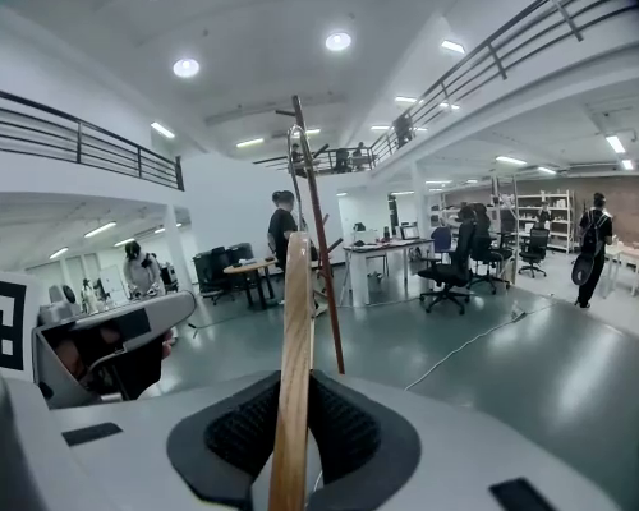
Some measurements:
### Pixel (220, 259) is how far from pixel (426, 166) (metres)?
Approximately 5.657m.

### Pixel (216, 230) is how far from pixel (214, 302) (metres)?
Approximately 1.989m.

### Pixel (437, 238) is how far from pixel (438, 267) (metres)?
Approximately 1.688m.

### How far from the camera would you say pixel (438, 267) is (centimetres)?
232.1cm from the camera.

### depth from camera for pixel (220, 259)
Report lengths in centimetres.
Approximately 426.8cm.

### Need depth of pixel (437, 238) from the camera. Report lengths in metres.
The depth is 3.680m.

